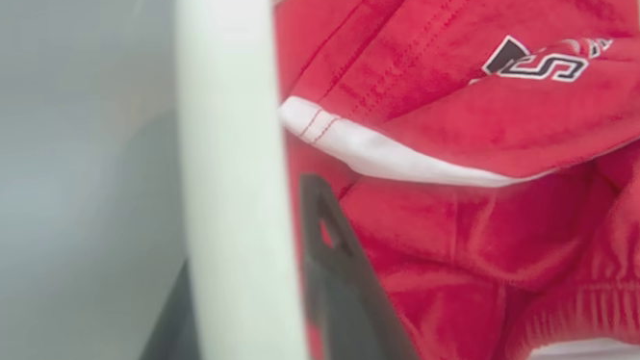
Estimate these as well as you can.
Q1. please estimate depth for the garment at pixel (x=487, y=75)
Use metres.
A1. 0.190 m

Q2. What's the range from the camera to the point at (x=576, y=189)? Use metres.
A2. 0.185 m

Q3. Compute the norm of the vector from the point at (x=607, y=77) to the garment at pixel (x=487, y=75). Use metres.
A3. 0.042 m

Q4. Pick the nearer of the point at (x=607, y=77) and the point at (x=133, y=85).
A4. the point at (x=607, y=77)

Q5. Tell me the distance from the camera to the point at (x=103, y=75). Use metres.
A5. 0.207 m

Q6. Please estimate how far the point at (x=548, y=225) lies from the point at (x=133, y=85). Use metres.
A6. 0.183 m

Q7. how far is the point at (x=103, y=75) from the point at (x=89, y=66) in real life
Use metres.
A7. 0.007 m

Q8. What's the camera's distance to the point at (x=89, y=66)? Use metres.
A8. 0.206 m

